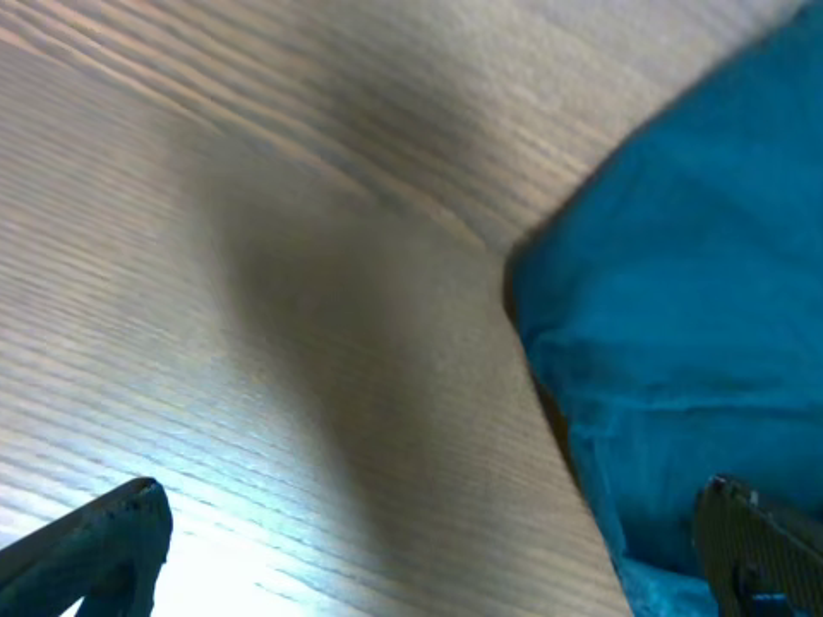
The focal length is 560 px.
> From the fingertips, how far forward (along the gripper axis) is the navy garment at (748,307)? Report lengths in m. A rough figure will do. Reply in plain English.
About 0.20 m, forward only.
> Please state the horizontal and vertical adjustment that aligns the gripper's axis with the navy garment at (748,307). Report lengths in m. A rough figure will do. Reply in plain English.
It's 0.17 m right and 0.06 m down.
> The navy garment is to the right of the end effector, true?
yes
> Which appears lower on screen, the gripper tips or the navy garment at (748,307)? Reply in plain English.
The gripper tips are lower in the camera image.
